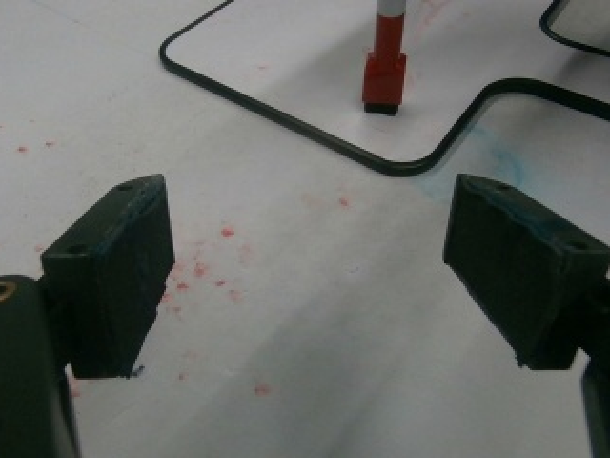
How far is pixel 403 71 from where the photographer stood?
0.556ft

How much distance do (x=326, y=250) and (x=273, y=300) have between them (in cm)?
2.6

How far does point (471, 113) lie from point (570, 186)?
0.049 m

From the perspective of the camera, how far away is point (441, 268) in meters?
0.142

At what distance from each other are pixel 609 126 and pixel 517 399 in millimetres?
130

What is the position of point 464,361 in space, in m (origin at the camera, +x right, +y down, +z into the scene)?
(0.047, 0.039, 0.124)

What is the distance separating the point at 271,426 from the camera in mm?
113

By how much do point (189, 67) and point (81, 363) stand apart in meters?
0.175

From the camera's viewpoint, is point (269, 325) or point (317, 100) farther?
point (317, 100)

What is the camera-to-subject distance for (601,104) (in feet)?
0.594

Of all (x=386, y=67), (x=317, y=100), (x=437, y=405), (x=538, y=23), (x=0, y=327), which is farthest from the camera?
(x=538, y=23)

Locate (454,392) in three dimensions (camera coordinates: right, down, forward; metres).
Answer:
(0.042, 0.046, 0.118)

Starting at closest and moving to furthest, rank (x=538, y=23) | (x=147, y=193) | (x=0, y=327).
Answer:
(x=0, y=327) < (x=147, y=193) < (x=538, y=23)

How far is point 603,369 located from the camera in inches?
2.52

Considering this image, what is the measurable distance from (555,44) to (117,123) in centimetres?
21.7

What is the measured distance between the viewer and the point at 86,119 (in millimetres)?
191

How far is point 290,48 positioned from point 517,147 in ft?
0.393

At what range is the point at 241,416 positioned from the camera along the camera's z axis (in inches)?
4.53

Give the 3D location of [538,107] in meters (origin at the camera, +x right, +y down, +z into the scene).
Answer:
(0.104, -0.054, 0.187)

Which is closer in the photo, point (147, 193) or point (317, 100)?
point (147, 193)

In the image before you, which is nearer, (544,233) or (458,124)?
(544,233)

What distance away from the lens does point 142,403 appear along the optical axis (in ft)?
0.384

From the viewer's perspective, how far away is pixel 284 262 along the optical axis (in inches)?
5.66
